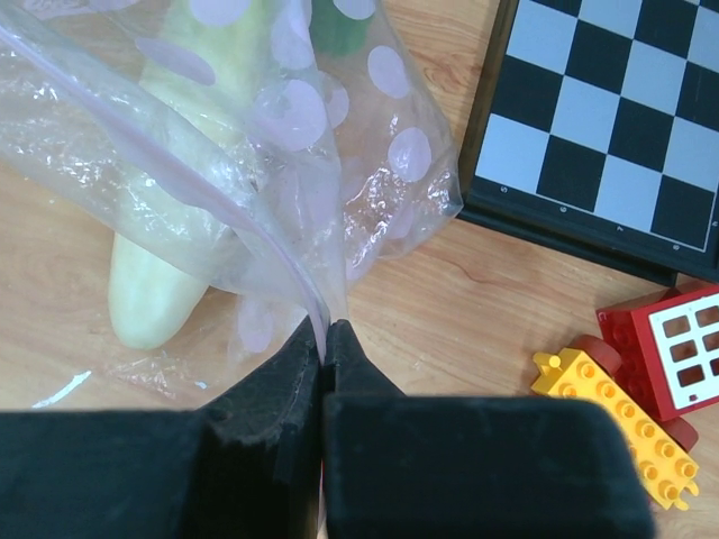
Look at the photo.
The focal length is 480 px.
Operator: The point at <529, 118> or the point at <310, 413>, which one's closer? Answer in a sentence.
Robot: Between the point at <310, 413> and the point at <529, 118>, the one that comes first in depth is the point at <310, 413>.
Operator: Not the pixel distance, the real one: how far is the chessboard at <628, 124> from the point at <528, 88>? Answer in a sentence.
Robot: As the crow flies, the chessboard at <628, 124> to the point at <528, 88> is 6.2 centimetres.
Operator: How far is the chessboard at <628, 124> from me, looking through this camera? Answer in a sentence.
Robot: From the lens, the chessboard at <628, 124> is about 27.3 centimetres away.
